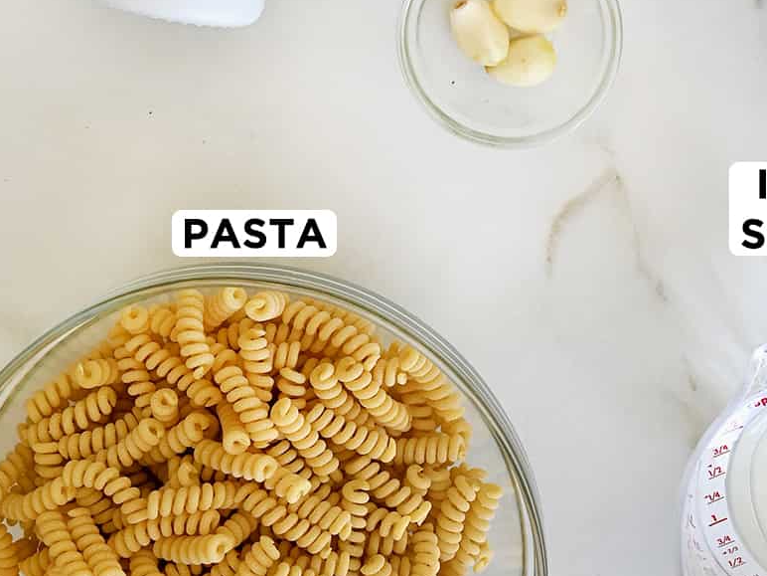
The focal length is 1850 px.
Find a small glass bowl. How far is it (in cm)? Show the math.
Pixel: (479, 89)
Edges: (399, 37), (621, 49)
Size in pixels = √((621 − 399)² + (49 − 37)²) = 222 px
Actual size ≈ 7.6 cm
Distance = focal length × actual size ÷ size in pixels = 1850 × 7.6 ÷ 222 = 63.3 cm
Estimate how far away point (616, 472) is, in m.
0.629
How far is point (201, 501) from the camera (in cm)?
53.9
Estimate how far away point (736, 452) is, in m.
0.613
